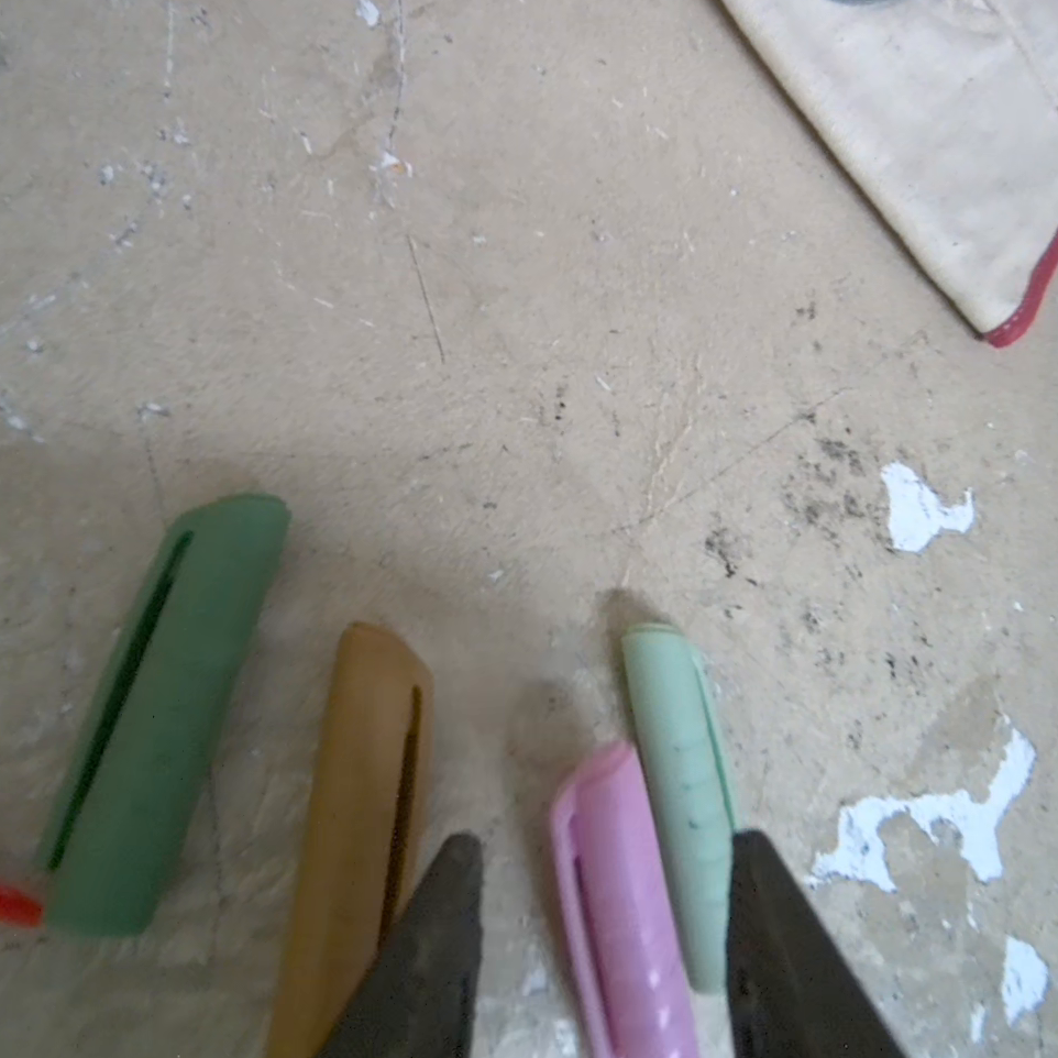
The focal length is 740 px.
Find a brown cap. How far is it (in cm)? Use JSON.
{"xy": [354, 838], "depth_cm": 10.9}
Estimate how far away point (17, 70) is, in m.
0.127
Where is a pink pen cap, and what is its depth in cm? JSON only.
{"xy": [624, 937], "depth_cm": 12.0}
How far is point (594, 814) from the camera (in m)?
0.124
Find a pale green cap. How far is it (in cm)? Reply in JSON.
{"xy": [679, 778], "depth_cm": 13.1}
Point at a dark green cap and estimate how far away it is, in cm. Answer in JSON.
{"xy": [162, 712], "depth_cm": 10.3}
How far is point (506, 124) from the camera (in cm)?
16.4
